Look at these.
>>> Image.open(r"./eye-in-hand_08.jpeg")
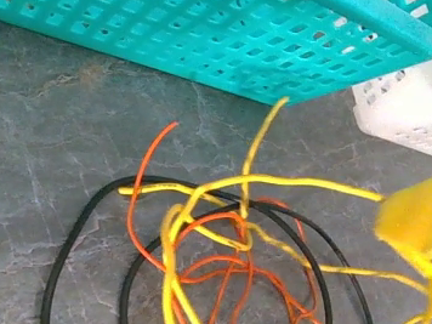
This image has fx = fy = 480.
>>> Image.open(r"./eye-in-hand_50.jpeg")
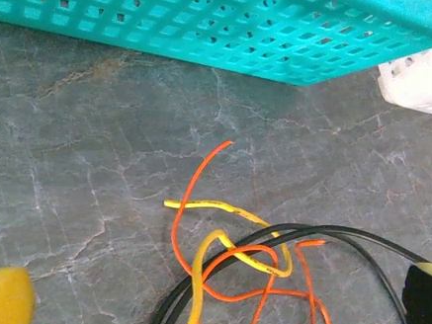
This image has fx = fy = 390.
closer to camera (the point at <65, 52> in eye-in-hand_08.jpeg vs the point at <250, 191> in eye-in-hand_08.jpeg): The point at <65, 52> in eye-in-hand_08.jpeg
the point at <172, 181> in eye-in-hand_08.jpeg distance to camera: 22.2 centimeters
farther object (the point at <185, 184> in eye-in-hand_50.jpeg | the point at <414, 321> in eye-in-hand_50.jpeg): The point at <185, 184> in eye-in-hand_50.jpeg
